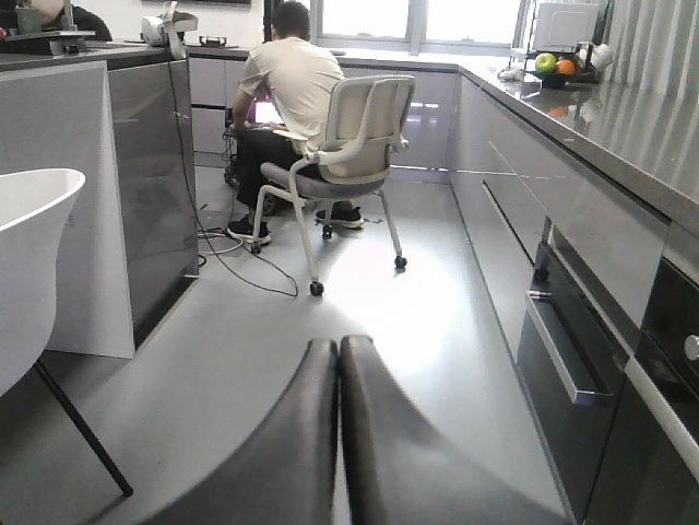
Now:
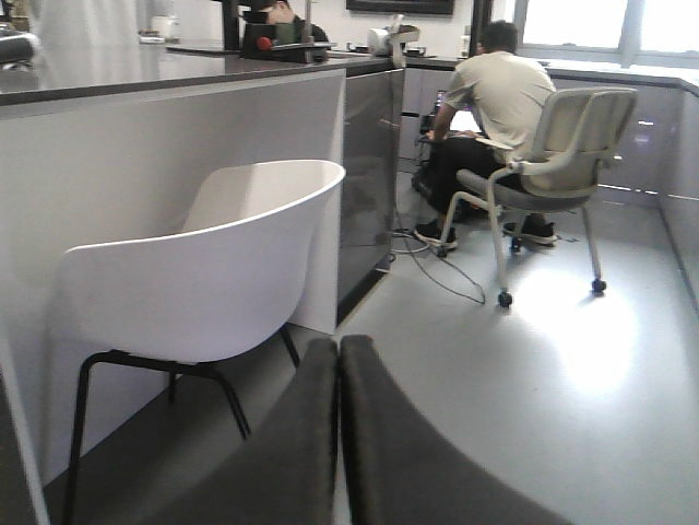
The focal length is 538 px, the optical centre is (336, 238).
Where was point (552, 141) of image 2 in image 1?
[343, 130]
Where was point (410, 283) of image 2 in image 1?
[220, 286]
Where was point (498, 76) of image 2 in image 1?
[290, 64]
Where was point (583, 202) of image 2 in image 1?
[379, 186]
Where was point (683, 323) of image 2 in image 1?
[472, 288]
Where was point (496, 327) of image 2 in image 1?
[309, 318]
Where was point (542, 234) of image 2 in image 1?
[350, 219]
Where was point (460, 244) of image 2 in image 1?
[274, 237]
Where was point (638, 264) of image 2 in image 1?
[435, 237]
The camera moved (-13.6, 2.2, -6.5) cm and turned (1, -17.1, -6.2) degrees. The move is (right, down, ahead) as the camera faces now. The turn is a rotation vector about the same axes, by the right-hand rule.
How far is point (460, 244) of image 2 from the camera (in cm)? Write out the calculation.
Same point in image 1: (274, 237)
Lens distortion: small
Without the rotation = (274, 237) rotated by (-1, 17.1, 6.2) degrees = (436, 249)
Disparity in x = 436 - 460 = -24 px
Pixels from centre = 436 - 336 = 100 px
Depth = (focal length * move right - pixels from centre * move ahead) / disparity = (538 * (-13.6) - 100 * (-6.5)) / (-24) = (-7316.8 - (-650)) / (-24) = -6666.8 / (-24) = 277.8 cm
